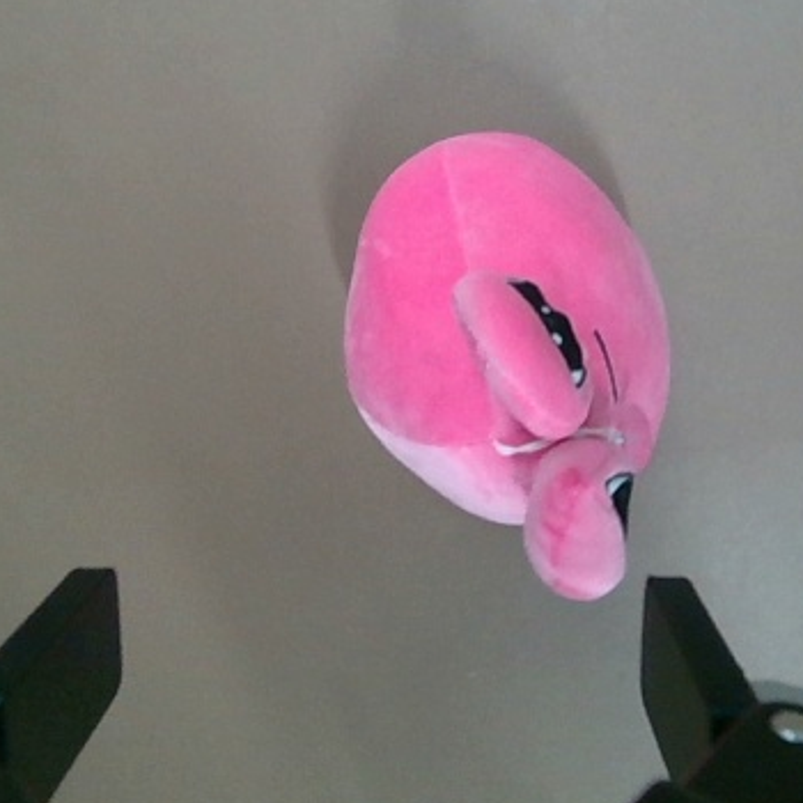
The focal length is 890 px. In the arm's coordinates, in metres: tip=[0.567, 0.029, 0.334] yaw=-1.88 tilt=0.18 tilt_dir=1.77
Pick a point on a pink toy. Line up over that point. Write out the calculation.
Pink toy: at (499, 329)
Where the gripper would land: (484, 375)
Error right in the image ≈ 0.010 m
Error up in the image ≈ 0.026 m
Image right, in the arm's axes = (cos(yaw), sin(yaw)) = (cos(-1.88), sin(-1.88)) = (-0.304, -0.953)
Image up, in the arm's axes = (-sin(yaw), cos(yaw)) = (0.953, -0.304)
Move = error right × image right + error up × image up = 0.010 × (-0.304, -0.953) + 0.026 × (0.953, -0.304) = (0.022, -0.017) m
Goal = tip + move = (0.567, 0.029) + (0.022, -0.017) = (0.589, 0.012) m
Distance to move = √(0.022² + (-0.017)²) = 0.028 m
Lined up to begin with (within 0.02 m)? 0.028 ≥ 0.02, so no
